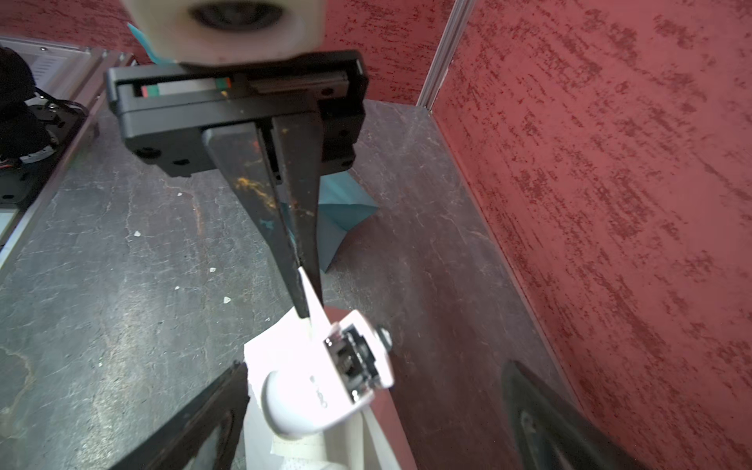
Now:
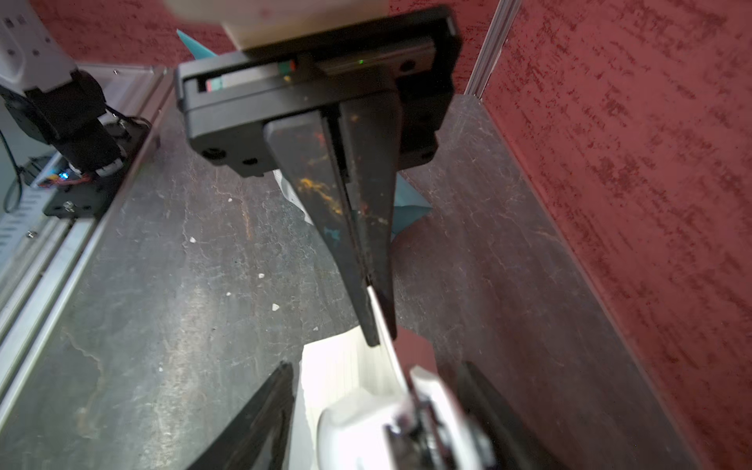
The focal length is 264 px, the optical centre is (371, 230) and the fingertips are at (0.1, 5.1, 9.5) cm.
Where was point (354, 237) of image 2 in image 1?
[286, 227]
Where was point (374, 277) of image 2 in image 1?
[303, 260]
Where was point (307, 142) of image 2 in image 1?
[243, 147]
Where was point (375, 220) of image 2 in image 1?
[303, 213]
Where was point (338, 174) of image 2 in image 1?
[271, 175]
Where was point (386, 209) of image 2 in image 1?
[312, 204]
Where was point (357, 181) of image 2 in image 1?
[288, 181]
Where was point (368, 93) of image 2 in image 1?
[295, 112]
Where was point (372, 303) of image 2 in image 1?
[303, 281]
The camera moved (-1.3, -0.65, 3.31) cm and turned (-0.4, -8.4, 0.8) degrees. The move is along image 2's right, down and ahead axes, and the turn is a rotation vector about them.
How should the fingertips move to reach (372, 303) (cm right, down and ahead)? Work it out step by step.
Same point in image 1: (303, 281)
Lens distortion: small
With the camera's turn undone = (303, 281) rotated by (0.4, 8.4, -0.8) degrees = (344, 278)
Shift in x = 344 − 372 = -28 px
Pixels from centre = 344 − 371 = -27 px
Depth = (focal length × move right − pixels from centre × move ahead) ÷ shift = (264 × (-1.3) − (-27) × 3.31) ÷ (-28) = (-343.2 − (-89.37)) ÷ (-28) = -253.83 ÷ (-28) = 9.1 cm
Right of the camera = (x − centre x) × depth ÷ focal length = (372 − 371) × 9.1 ÷ 264 = 0.0 cm
Down from the camera = (y − centre y) × depth ÷ focal length = (303 − 230) × 9.1 ÷ 264 = 2.5 cm
From the fingertips = (right, down, depth) − fingertips = (0.0, 2.5, 9.1) − (0.1, 5.1, 9.5) = (-0.1, -2.6, -0.4) cm
Between the fingers? no
